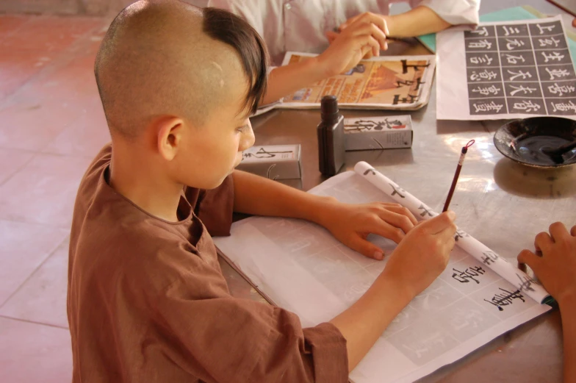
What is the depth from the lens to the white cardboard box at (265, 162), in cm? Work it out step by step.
Edges: (236, 166), (301, 165)
Real span across the view ≈ 10.4 cm
Apparent span = √((301 - 236)² + (166 - 165)²) = 65 px
Focal length ≈ 590 px
Depth = focal length · real span / apparent span = 590 · 10.4 / 65 = 94.4 cm
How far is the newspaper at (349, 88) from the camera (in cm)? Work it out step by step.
Edges: (259, 108), (428, 101)
Real span across the view ≈ 32.8 cm
Apparent span = √((428 - 259)² + (108 - 101)²) = 169 px
Depth = focal length · real span / apparent span = 590 · 32.8 / 169 = 114.5 cm
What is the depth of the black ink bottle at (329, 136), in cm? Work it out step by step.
Edges: (329, 95), (331, 176)
Real span across the view ≈ 12.6 cm
Apparent span = √((331 - 329)² + (176 - 95)²) = 81 px
Depth = focal length · real span / apparent span = 590 · 12.6 / 81 = 91.8 cm
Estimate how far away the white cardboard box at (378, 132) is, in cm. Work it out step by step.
Edges: (344, 134), (413, 131)
Real span across the view ≈ 11.5 cm
Apparent span = √((413 - 344)² + (134 - 131)²) = 69 px
Depth = focal length · real span / apparent span = 590 · 11.5 / 69 = 98.3 cm
